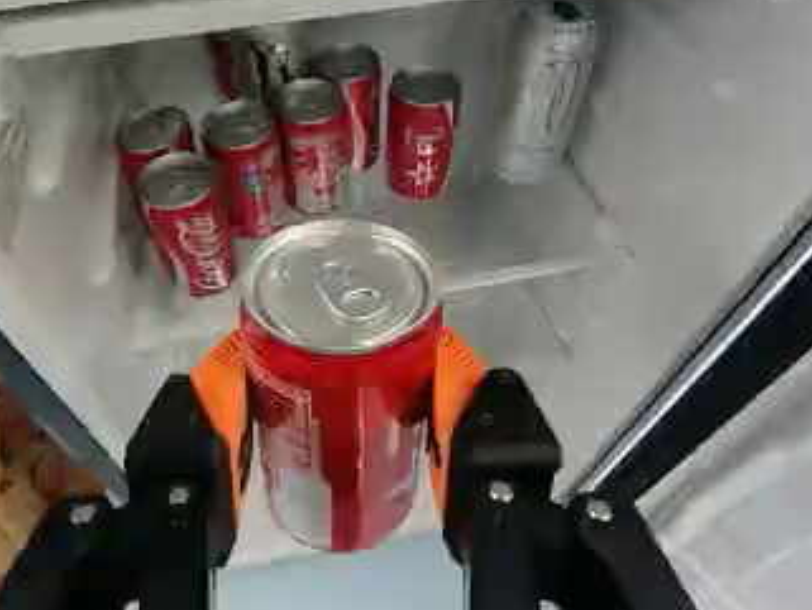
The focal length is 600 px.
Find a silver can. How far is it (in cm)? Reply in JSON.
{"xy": [550, 59], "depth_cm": 43.7}
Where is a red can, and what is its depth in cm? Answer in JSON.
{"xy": [330, 451], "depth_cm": 16.0}
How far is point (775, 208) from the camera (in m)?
0.339
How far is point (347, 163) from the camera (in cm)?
49.0
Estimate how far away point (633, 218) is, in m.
0.472
